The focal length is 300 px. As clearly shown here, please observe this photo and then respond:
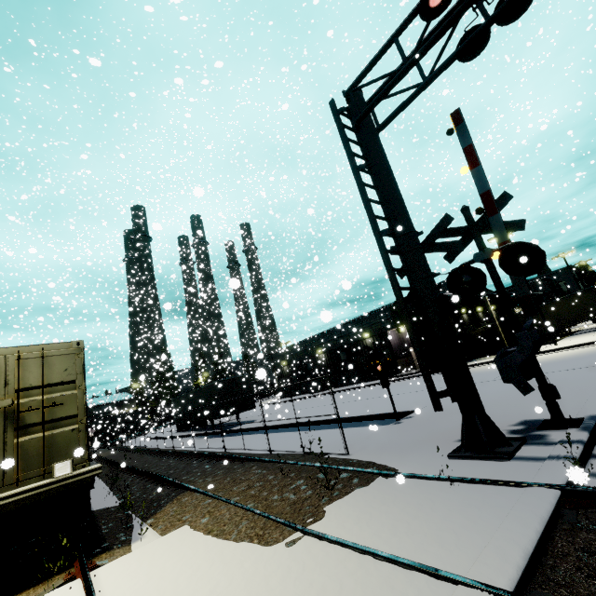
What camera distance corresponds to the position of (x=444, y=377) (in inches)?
262

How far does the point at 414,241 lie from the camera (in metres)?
6.62

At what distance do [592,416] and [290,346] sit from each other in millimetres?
44062

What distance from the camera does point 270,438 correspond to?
52.4ft

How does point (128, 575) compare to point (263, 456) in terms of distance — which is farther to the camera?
point (263, 456)

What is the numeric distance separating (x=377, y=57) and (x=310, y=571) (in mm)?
9536

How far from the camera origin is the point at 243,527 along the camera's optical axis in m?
4.88

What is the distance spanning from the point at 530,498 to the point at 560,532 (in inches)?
17.3

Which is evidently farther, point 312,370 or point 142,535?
point 312,370

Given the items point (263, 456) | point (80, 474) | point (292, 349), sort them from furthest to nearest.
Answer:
point (292, 349), point (263, 456), point (80, 474)

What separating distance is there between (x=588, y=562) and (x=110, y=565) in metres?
6.37

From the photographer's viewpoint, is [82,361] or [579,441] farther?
[82,361]

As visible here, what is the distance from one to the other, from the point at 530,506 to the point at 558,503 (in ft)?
1.38

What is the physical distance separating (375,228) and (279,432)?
14542mm

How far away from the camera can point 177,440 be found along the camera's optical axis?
2931 centimetres

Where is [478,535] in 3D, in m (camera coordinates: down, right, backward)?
(2.63, 1.99, -3.29)

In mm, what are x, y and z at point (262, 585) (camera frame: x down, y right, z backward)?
(3252, -406, -3373)

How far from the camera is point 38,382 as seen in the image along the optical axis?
611 cm

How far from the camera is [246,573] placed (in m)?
3.68

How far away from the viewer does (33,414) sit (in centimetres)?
589

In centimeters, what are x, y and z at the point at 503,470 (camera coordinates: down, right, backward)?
(271, 322, -467)

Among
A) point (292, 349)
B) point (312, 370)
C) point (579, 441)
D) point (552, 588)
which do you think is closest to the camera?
point (552, 588)

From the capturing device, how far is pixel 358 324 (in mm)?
38125
